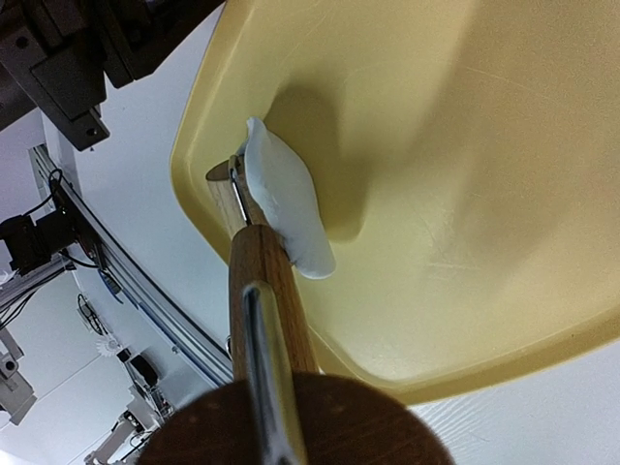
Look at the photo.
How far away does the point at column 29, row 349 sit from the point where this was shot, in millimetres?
1158 mm
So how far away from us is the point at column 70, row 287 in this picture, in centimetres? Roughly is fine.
130 cm
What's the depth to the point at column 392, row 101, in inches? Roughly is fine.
5 in
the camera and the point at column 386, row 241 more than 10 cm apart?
yes
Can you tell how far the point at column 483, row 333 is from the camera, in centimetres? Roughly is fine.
14 cm
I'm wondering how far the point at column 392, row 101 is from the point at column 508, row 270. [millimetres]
83 mm
